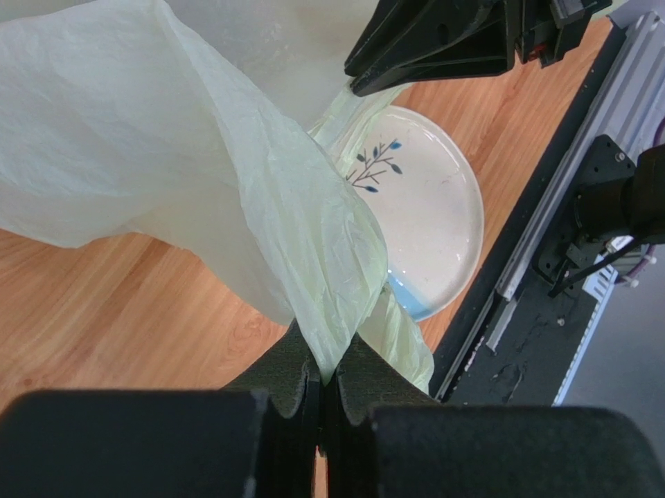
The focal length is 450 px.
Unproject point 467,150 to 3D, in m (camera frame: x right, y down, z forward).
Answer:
(0.143, -0.104, 0.478)

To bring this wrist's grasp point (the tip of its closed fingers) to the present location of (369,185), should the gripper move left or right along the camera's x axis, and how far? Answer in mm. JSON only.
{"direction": "right", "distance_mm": 38}

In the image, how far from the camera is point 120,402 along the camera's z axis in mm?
33

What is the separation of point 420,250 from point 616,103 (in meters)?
0.351

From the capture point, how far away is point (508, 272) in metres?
0.488

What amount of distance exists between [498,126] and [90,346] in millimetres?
450

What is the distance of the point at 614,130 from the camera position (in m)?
0.560

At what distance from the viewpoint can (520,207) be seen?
0.503m

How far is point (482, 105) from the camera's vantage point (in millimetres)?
489

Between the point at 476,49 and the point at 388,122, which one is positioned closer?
the point at 476,49

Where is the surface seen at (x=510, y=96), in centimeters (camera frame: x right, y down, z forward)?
(19.8, -17.1, 50.5)

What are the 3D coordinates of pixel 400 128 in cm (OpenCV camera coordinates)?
(6.6, -11.7, 44.0)

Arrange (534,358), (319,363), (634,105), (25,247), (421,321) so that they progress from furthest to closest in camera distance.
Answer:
(634,105)
(534,358)
(421,321)
(25,247)
(319,363)

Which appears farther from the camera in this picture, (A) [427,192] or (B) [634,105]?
(B) [634,105]

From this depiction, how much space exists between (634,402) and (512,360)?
19.2cm

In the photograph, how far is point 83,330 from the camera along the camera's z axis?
334 mm

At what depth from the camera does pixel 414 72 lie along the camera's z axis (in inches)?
9.03

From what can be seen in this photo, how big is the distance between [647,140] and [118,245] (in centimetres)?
63.1

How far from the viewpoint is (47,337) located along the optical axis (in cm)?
32.5

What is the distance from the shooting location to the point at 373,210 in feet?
1.388

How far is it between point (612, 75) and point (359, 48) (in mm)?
512

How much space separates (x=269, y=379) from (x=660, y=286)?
25.23 inches

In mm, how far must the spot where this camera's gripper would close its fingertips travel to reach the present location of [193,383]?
254

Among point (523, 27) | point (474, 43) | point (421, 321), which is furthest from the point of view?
point (421, 321)

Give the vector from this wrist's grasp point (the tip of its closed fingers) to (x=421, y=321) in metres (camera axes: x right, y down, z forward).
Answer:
(0.088, 0.049, 0.281)

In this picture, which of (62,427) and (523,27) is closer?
(62,427)

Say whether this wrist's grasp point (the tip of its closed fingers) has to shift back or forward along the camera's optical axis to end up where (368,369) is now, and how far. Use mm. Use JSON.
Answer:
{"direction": "back", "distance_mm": 59}
